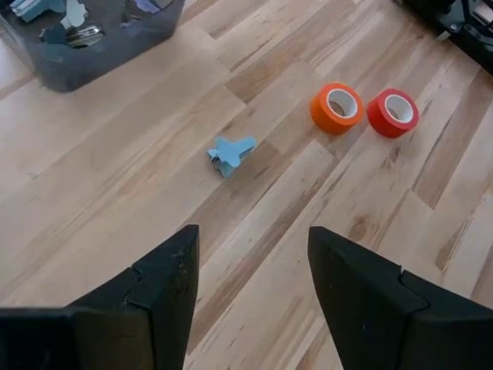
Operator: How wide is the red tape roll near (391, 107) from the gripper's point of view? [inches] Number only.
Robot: 2.4
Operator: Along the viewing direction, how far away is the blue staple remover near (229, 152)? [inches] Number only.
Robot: 14.0
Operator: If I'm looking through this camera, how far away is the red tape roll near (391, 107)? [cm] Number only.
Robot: 45.0
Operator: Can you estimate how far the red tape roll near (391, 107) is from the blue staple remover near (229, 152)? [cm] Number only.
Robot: 25.2
